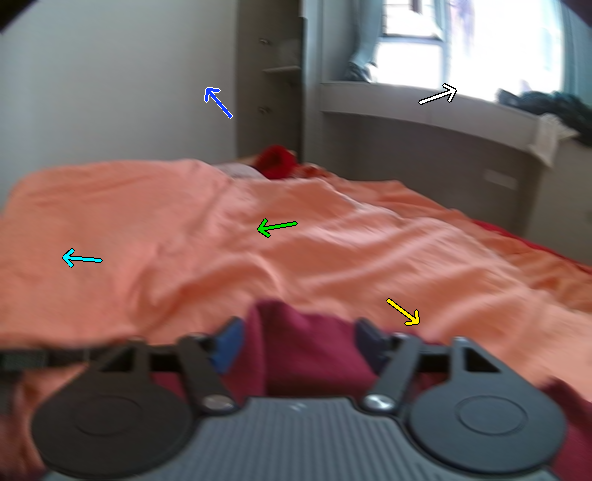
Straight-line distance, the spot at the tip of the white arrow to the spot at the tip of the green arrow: 209.7 cm.
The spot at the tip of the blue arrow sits 146.4 cm from the camera.
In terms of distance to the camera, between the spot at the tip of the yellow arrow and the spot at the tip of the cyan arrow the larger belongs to the spot at the tip of the cyan arrow.
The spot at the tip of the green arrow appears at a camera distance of 44.1 cm.
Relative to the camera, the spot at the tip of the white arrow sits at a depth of 156.8 cm.
